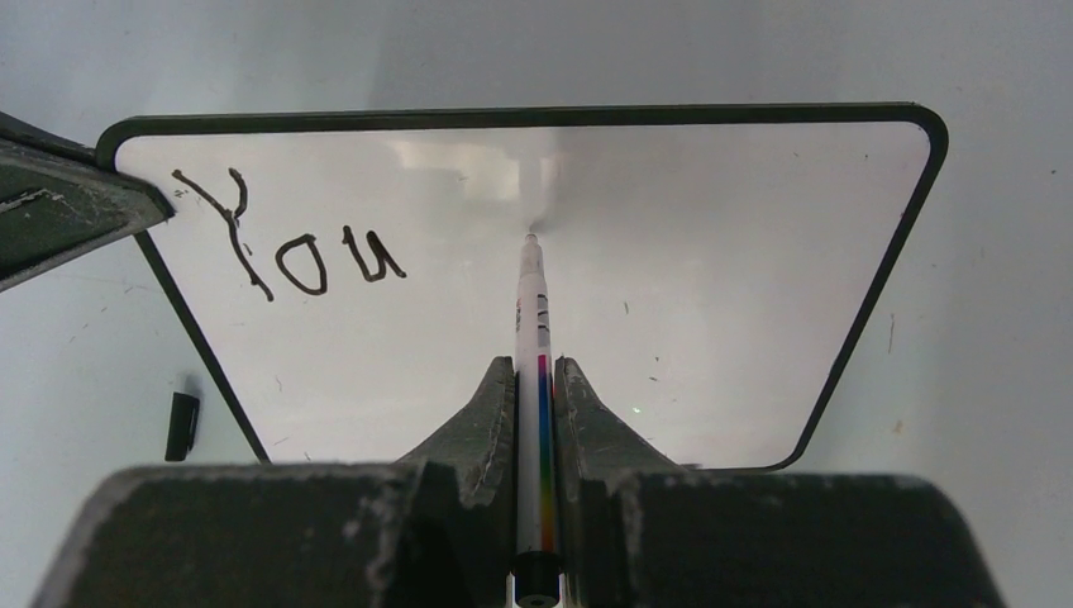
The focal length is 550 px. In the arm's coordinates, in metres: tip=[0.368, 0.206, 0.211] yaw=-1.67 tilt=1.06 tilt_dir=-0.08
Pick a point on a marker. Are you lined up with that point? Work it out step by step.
Marker: at (538, 564)
Going straight down, the gripper lands at: (549, 388)
Error right in the image ≈ 0.001 m
Error up in the image ≈ -0.034 m
Image right, in the arm's axes = (cos(yaw), sin(yaw)) = (cos(-1.67), sin(-1.67)) = (-0.099, -0.995)
Image up, in the arm's axes = (-sin(yaw), cos(yaw)) = (0.995, -0.099)
Move = error right · image right + error up · image up = 0.001 · (-0.099, -0.995) + (-0.034) · (0.995, -0.099) = (-0.034, 0.002) m
Target = tip + move = (0.368, 0.206) + (-0.034, 0.002) = (0.334, 0.208) m
Distance to move = √((-0.034)² + 0.002²) = 0.034 m
Lined up (within 0.02 m)? 0.034 ≥ 0.02, so no
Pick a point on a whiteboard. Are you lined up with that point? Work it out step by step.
Whiteboard: at (720, 224)
Going straight down, the gripper lands at: (549, 388)
Error right in the image ≈ 0.066 m
Error up in the image ≈ 0.057 m
Image right, in the arm's axes = (cos(yaw), sin(yaw)) = (cos(-1.67), sin(-1.67)) = (-0.099, -0.995)
Image up, in the arm's axes = (-sin(yaw), cos(yaw)) = (0.995, -0.099)
Move = error right · image right + error up · image up = 0.066 · (-0.099, -0.995) + 0.057 · (0.995, -0.099) = (0.050, -0.071) m
Target = tip + move = (0.368, 0.206) + (0.050, -0.071) = (0.418, 0.135) m
Distance to move = √(0.050² + (-0.071)²) = 0.087 m
Lined up (within 0.02 m)? 0.087 ≥ 0.02, so no
